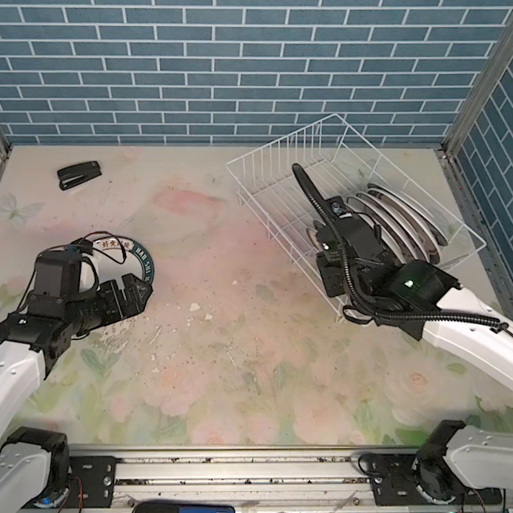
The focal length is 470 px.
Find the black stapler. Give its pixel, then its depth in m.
(68, 176), 1.130 m
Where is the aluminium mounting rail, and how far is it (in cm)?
(220, 503), 74.5 cm
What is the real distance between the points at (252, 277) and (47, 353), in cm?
49.9
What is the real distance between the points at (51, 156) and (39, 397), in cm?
60.5
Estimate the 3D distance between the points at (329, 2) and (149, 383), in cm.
82.1
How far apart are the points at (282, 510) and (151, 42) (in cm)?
90.9
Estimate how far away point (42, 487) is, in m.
0.63
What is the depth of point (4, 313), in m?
0.94
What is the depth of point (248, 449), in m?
0.79
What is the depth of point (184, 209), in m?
1.12
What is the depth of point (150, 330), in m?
0.92
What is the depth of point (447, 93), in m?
1.15
